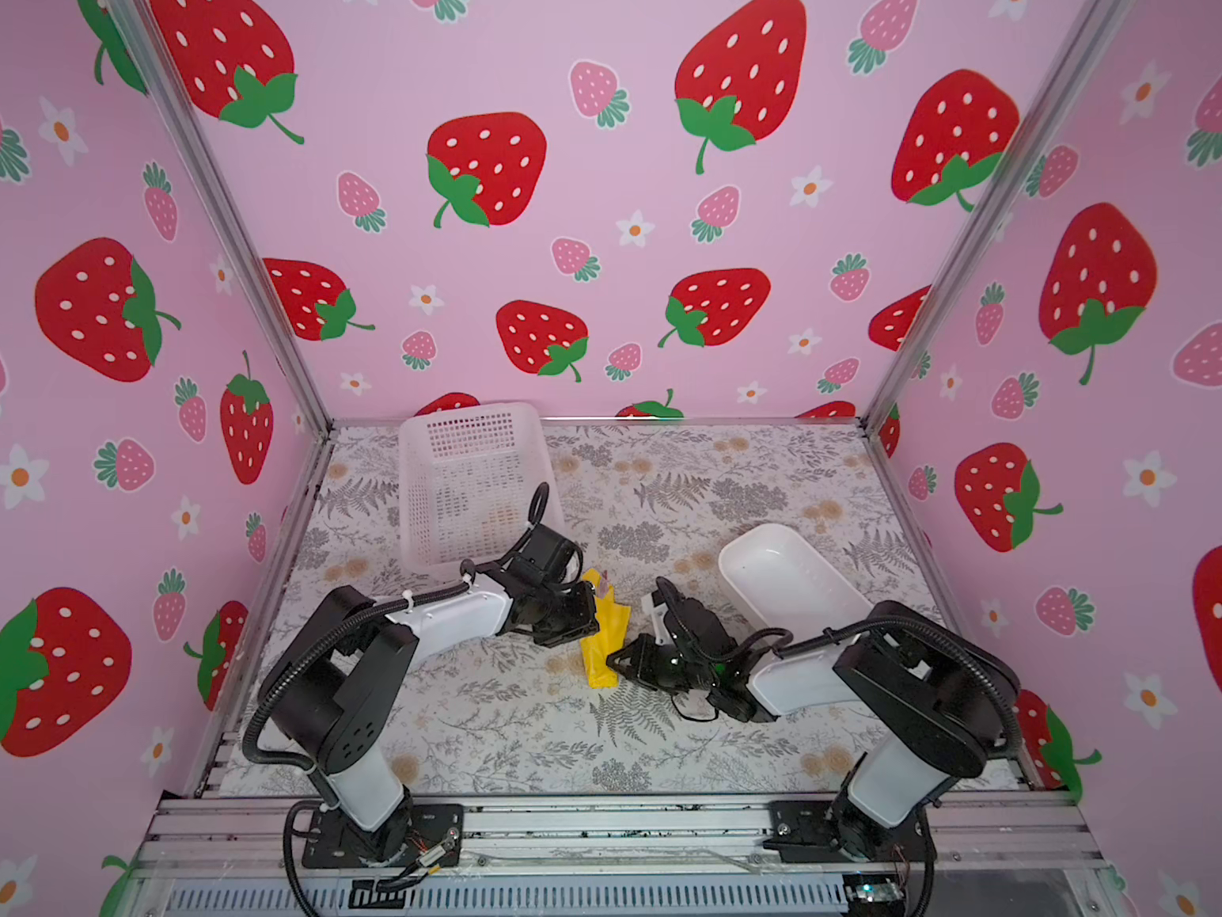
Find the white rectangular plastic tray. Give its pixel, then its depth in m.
(765, 572), 1.007 m
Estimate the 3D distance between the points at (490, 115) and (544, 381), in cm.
48.5
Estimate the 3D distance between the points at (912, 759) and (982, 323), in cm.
76.1
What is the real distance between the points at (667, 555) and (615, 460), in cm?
24.2
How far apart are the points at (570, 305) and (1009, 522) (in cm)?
79.8
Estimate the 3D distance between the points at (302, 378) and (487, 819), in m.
0.871
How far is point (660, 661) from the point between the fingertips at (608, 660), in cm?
11.9
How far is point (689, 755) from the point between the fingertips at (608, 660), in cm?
17.5
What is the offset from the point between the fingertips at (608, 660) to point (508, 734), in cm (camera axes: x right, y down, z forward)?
-14.9, 8.8, -6.0
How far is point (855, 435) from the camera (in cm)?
123.1
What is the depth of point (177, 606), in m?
0.821
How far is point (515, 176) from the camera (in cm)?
89.9
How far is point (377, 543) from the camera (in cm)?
105.3
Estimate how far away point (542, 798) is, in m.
0.799
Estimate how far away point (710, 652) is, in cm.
72.1
